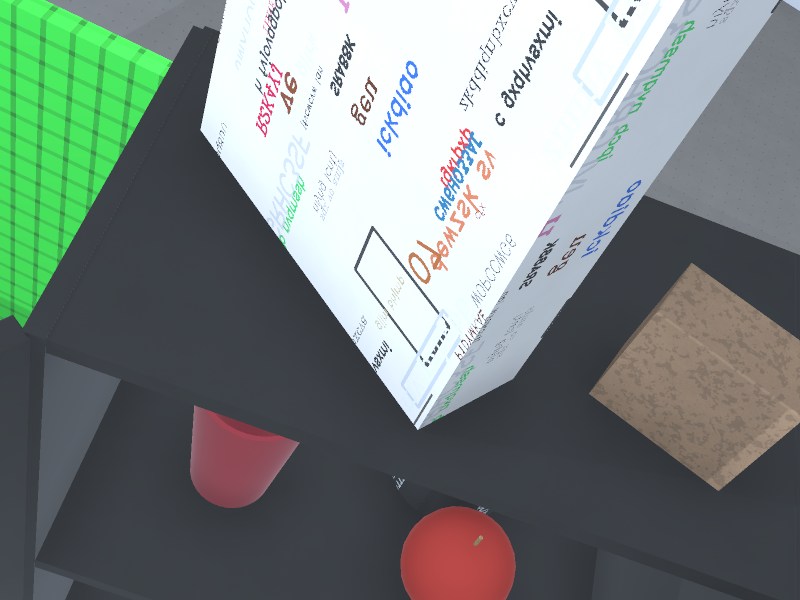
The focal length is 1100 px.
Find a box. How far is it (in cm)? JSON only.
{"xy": [706, 379], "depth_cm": 46.9}
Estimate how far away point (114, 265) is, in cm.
48.4
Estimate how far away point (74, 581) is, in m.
0.885
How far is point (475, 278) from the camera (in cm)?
40.6
